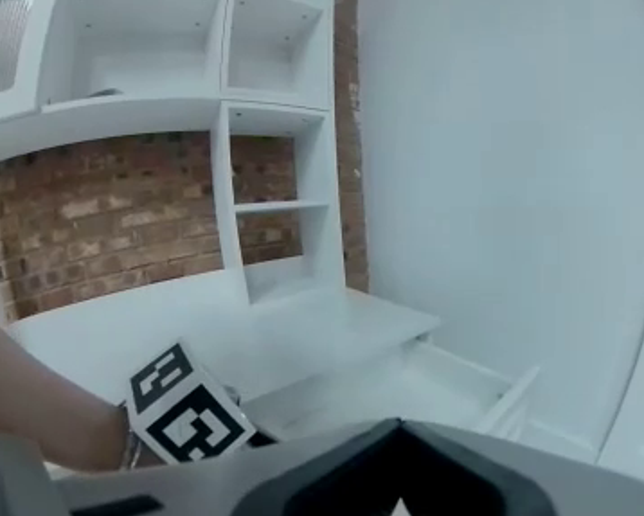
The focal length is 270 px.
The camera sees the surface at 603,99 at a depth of 338 mm.
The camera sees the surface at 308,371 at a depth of 397 mm.
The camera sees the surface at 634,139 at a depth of 296 mm.
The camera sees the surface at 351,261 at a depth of 1163 mm.
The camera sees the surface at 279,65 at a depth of 858 mm.
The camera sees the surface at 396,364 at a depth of 552 mm.
